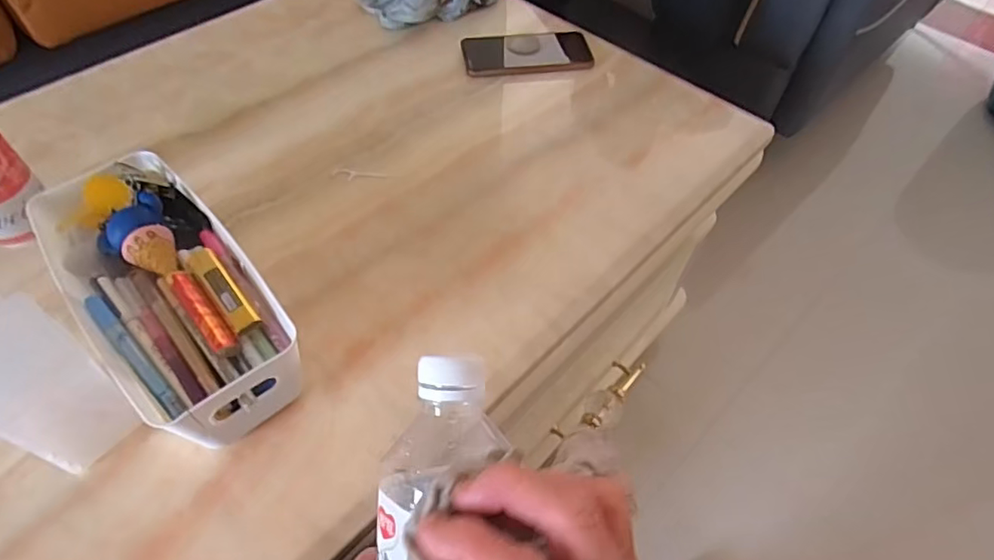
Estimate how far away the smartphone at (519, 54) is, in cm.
73.0
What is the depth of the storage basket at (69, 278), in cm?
44.2
